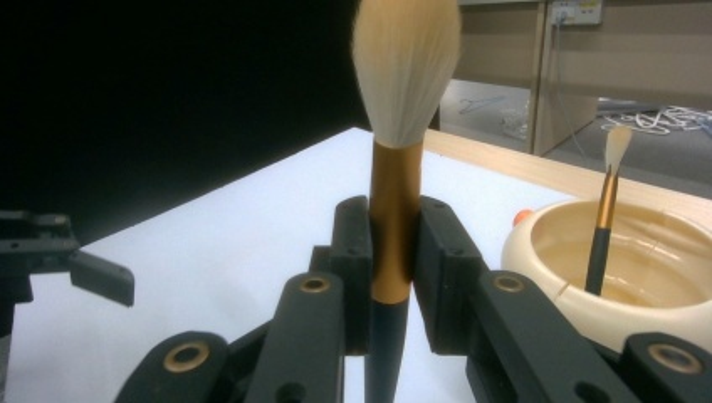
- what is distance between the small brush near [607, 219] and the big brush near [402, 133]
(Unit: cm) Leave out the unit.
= 17.1
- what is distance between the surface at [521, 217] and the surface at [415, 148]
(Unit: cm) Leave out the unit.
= 15.5
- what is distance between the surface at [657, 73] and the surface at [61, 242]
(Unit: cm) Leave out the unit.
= 171.1
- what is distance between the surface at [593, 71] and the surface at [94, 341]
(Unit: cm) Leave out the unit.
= 172.7
